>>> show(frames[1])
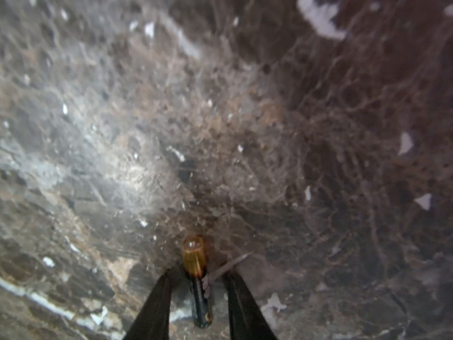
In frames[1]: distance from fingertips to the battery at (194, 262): 0.7 inches.
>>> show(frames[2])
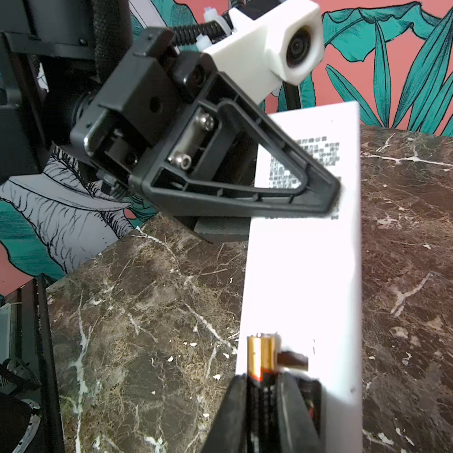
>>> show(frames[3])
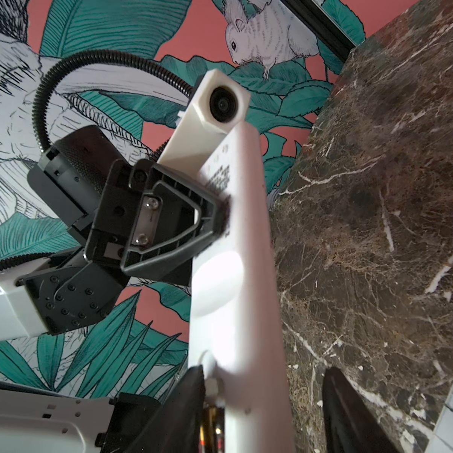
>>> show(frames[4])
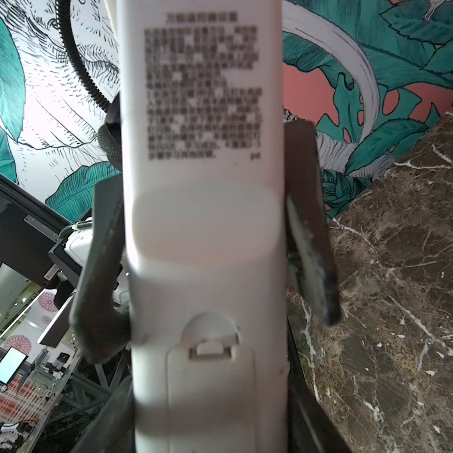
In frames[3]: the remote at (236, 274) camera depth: 3.8 inches.
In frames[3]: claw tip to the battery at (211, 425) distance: 0.8 inches.
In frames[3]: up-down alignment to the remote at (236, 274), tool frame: 1.2 inches up.
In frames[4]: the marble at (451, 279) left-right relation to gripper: Right.
